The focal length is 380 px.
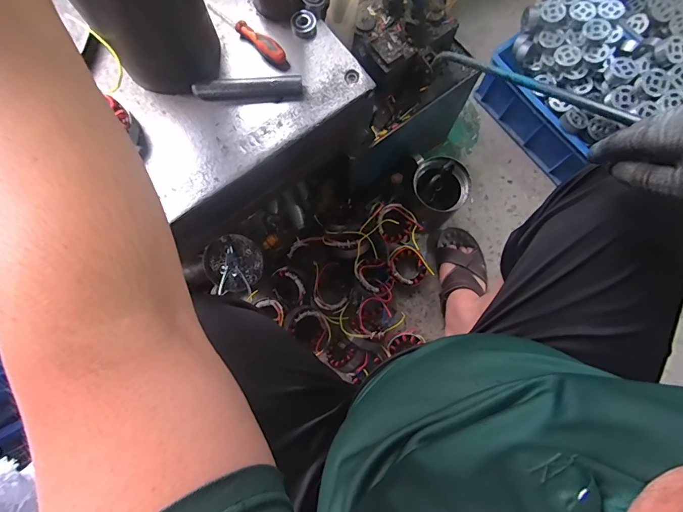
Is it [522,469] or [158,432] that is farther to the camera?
[522,469]

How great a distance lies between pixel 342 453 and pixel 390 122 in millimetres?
568

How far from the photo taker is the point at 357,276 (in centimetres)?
81.8

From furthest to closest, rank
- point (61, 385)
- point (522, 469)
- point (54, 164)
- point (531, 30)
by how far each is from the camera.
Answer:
1. point (531, 30)
2. point (522, 469)
3. point (54, 164)
4. point (61, 385)

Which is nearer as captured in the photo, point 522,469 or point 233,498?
point 233,498

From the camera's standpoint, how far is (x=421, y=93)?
734 mm

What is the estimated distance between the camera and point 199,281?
32.59 inches

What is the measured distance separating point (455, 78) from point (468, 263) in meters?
0.39

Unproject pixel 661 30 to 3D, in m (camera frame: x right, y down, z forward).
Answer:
(0.772, -0.545, 0.922)

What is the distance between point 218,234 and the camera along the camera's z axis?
2.887ft

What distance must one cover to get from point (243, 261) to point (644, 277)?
695 millimetres

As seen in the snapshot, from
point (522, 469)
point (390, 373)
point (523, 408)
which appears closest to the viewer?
point (522, 469)

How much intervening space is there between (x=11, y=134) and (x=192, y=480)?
17.7 centimetres

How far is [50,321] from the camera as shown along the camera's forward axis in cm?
15.7

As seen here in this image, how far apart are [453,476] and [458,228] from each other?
71.0 cm

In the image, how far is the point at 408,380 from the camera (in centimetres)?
40.1

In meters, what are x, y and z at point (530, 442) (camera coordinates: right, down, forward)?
(0.143, 0.141, 0.290)

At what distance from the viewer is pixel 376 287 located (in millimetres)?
828

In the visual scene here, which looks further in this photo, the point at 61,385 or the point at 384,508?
the point at 384,508

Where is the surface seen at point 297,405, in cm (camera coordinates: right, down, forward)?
(-5.1, 17.2, 44.2)

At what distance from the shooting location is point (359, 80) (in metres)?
0.52

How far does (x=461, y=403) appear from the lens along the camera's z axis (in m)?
0.35

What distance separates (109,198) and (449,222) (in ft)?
2.83
